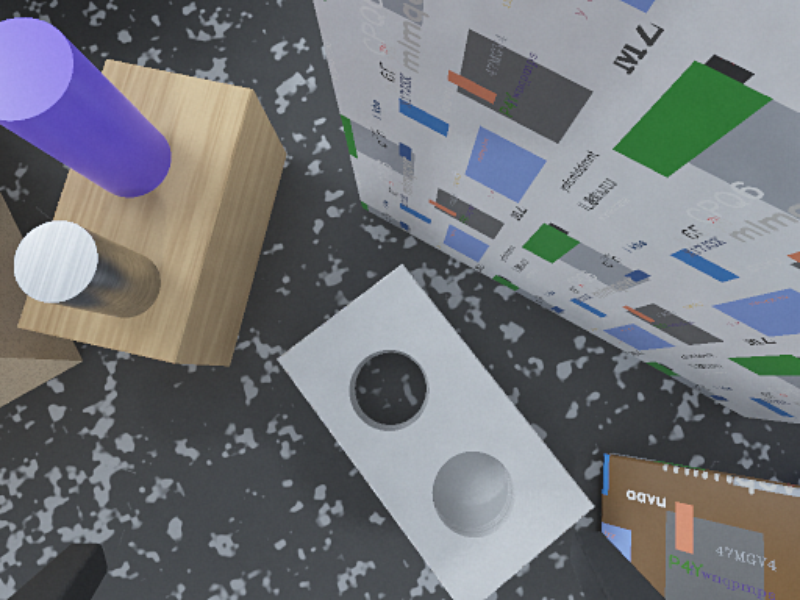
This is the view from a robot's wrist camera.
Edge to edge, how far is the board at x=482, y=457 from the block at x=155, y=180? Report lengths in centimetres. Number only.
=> 1.9
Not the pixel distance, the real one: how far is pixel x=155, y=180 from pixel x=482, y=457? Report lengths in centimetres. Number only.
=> 12.0
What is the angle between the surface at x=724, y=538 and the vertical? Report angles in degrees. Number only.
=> 44
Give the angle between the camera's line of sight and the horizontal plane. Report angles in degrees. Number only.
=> 82
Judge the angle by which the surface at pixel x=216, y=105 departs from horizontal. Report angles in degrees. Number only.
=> 0
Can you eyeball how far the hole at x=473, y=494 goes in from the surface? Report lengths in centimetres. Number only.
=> 1.0
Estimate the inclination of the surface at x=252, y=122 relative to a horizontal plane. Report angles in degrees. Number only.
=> 89
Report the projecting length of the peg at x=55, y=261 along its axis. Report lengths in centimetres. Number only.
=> 2.7
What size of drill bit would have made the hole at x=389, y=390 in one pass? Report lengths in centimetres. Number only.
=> 2.3
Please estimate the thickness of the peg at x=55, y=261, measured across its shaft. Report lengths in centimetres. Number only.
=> 1.7
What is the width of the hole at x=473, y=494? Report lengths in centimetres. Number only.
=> 2.3
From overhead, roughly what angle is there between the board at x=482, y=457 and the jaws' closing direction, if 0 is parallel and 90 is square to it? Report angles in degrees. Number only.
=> 53
